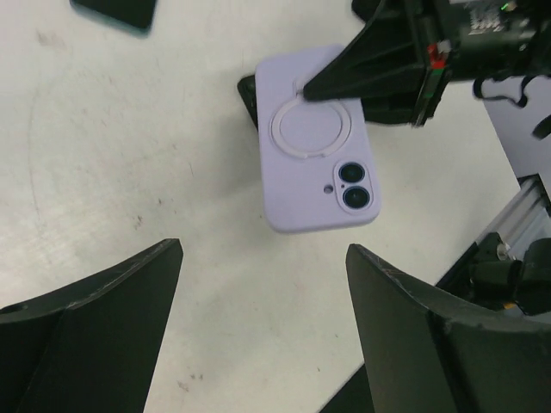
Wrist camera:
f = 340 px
> Find any case. Give the pixel, then the depth in metres.
(314, 146), 0.229 metres
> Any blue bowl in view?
no
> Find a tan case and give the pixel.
not in this picture
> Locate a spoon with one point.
not in frame
> From the camera, how far is the point at (50, 356)?
0.065 metres
